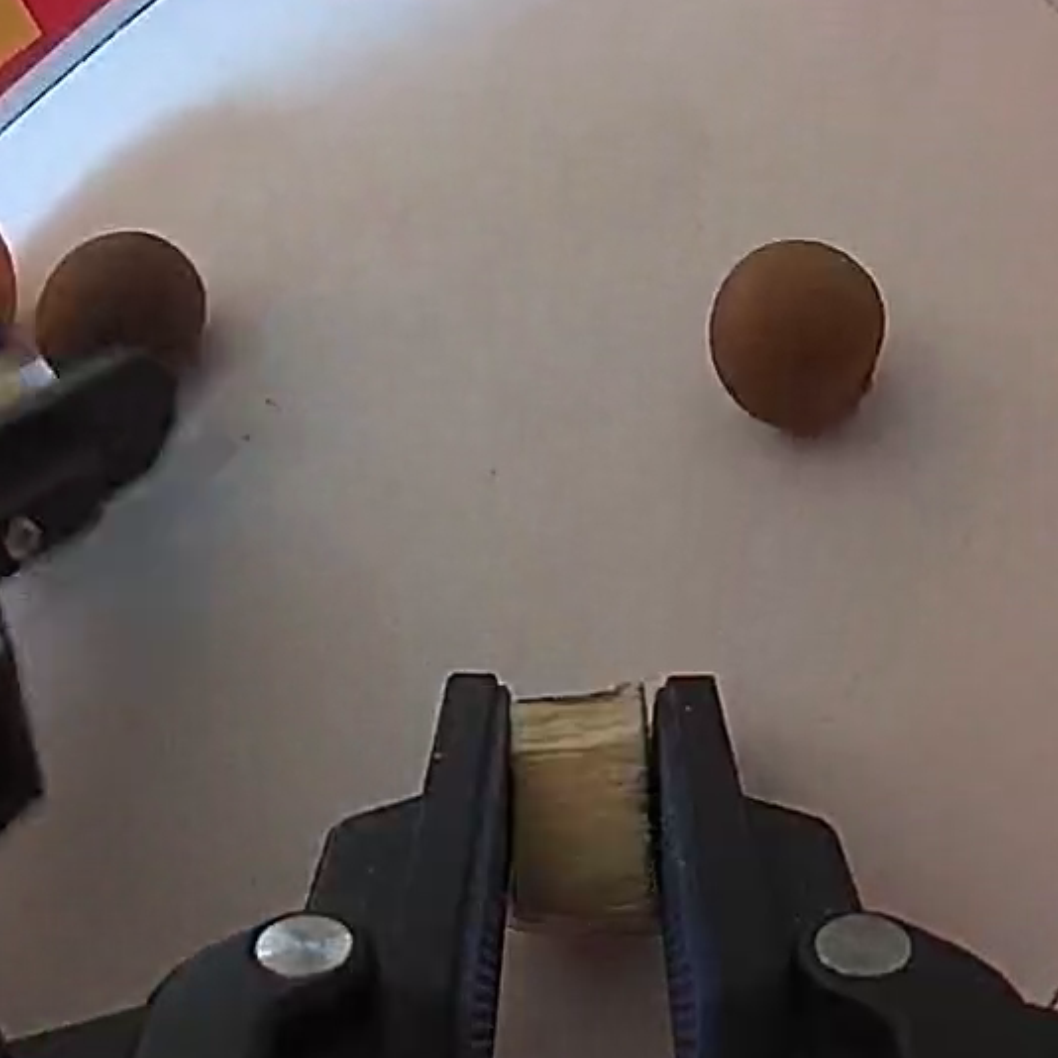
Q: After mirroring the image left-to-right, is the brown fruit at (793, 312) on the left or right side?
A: left
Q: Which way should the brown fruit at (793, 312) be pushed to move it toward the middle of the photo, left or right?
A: left
